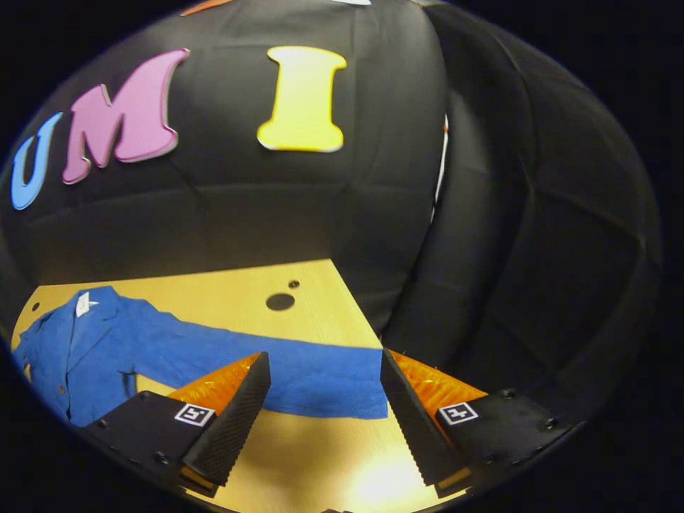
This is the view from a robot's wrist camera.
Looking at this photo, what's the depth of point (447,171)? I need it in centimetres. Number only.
51.5
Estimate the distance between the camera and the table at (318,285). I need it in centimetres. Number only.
48.6
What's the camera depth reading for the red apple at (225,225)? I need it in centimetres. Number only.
Not found.
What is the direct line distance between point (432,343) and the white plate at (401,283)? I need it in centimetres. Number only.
White plate not visible.
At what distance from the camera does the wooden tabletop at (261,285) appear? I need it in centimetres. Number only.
46.9
